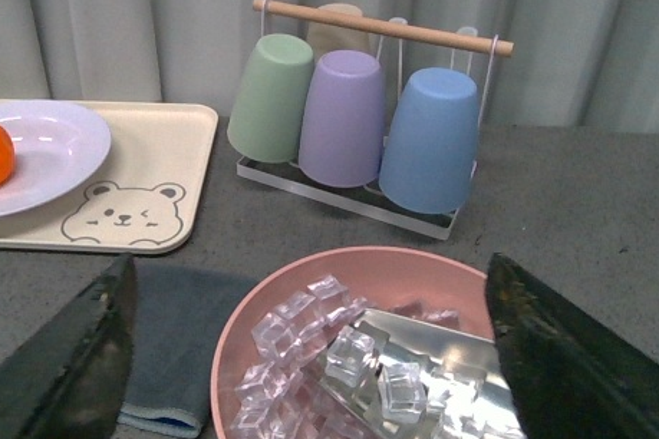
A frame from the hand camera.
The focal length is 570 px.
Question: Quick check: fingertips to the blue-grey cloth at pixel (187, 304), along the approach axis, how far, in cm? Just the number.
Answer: 24.6

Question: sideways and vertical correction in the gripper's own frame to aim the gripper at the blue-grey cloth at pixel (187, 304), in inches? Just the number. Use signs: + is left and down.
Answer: 2.4, 10.5

